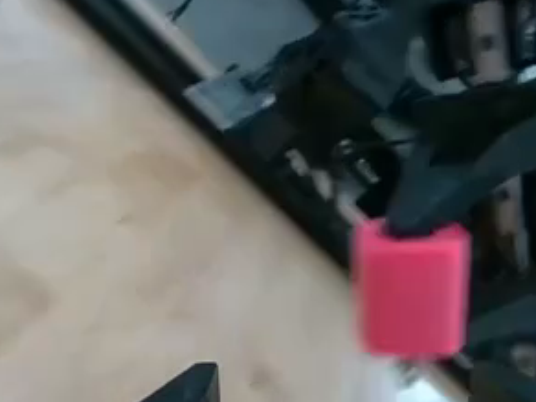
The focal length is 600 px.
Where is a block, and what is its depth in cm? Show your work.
Pixel: (412, 290)
Edge pixels: (411, 237), (411, 360)
Size in the image = 360 - 237 = 123 px
True size ≈ 4.1 cm
Depth = focal length · true size / size in the image = 600 · 4.1 / 123 = 20.0 cm
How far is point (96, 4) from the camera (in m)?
0.521
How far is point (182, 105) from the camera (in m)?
0.533
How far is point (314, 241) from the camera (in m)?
0.562
